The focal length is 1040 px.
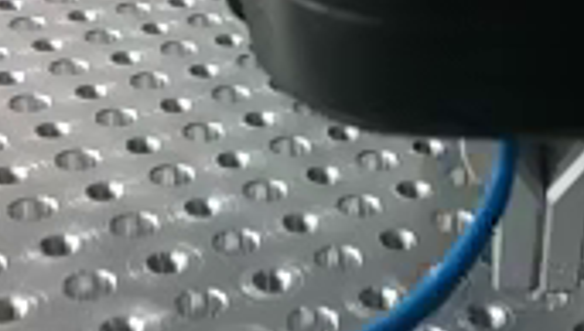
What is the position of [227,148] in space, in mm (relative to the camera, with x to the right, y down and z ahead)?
(-14, -4, 235)

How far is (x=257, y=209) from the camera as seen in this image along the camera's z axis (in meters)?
0.215

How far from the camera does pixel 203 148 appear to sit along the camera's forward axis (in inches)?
9.25

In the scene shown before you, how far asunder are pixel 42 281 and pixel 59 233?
15 mm

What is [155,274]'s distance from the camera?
19.5cm

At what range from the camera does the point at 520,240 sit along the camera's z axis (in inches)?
6.16

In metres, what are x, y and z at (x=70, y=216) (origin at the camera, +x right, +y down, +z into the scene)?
(-0.042, 0.010, 0.210)

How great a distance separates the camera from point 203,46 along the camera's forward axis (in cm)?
28.1

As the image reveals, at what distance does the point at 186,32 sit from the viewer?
0.289 metres

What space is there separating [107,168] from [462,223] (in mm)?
75

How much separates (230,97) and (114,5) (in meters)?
0.060

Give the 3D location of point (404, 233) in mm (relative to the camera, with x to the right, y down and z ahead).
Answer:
(23, 14, 209)

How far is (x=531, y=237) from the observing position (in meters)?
0.155

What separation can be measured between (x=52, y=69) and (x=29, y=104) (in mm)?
18

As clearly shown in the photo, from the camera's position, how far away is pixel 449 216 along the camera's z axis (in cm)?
21.6

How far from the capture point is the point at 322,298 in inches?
7.46

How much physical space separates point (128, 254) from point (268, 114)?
0.063 m
